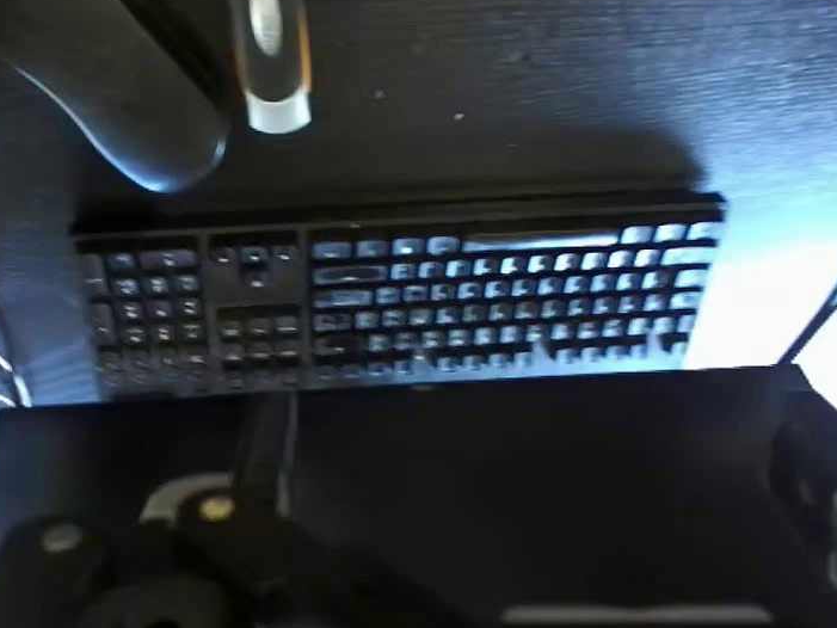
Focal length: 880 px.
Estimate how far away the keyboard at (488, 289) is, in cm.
60.1
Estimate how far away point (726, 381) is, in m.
0.592
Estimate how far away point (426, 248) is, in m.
0.570
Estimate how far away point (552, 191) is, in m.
0.595
